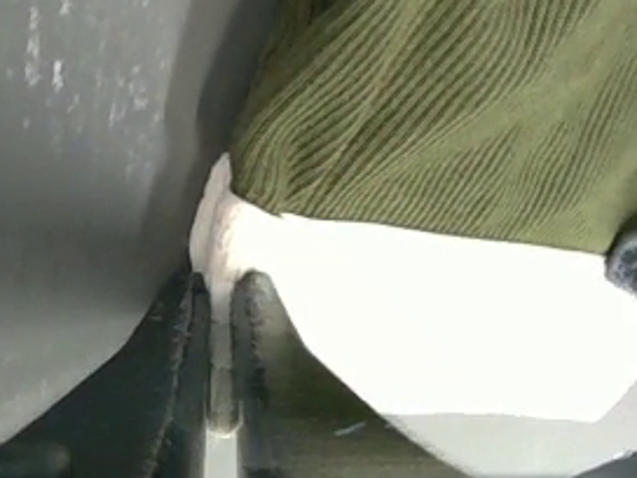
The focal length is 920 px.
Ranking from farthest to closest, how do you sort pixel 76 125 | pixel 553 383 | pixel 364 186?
pixel 553 383
pixel 364 186
pixel 76 125

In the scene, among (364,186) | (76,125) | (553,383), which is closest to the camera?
(76,125)

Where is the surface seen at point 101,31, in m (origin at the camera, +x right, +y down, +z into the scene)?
(-0.030, -0.029, 0.122)

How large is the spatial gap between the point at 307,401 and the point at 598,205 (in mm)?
116

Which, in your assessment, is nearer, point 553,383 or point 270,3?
point 270,3

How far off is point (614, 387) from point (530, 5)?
122mm

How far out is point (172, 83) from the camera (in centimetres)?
13.2

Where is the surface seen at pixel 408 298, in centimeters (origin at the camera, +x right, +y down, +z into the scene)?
(1.7, 1.1, 17.7)

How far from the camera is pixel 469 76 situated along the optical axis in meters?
0.142

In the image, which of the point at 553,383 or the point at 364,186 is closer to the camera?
the point at 364,186

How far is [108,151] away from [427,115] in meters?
0.049

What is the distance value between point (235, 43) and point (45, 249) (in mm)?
42

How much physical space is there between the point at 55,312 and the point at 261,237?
0.113ft

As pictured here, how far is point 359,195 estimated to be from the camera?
15.1 cm

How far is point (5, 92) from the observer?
0.385 ft

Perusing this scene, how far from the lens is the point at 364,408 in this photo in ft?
0.305

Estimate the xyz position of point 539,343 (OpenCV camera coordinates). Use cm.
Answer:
(4.8, 2.2, 20.9)

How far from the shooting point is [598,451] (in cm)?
26.8

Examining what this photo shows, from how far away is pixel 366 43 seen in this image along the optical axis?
13.0 centimetres

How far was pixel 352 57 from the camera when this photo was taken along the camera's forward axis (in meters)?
0.131

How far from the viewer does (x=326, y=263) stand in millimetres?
159

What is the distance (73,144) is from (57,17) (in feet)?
0.061
